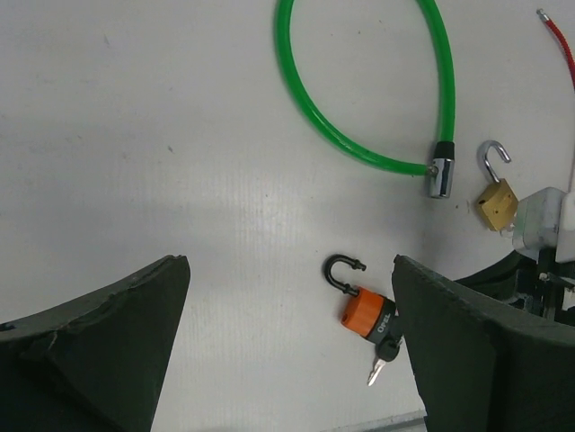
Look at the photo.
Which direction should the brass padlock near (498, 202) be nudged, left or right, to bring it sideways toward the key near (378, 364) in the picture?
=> left
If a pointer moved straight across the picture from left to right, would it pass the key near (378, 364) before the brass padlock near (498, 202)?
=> yes
